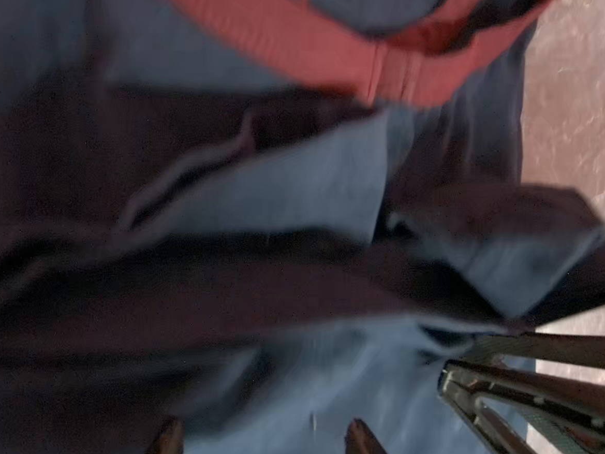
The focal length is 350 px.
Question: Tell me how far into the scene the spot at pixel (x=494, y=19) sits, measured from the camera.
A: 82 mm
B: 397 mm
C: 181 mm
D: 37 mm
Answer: C

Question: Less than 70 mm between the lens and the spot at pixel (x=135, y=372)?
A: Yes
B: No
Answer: B

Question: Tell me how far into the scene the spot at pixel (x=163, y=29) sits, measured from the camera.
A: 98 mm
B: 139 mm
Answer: A

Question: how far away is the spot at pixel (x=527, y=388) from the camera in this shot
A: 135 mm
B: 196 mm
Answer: A

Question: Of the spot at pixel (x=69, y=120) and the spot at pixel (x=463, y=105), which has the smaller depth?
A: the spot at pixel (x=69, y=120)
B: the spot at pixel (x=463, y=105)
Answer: A

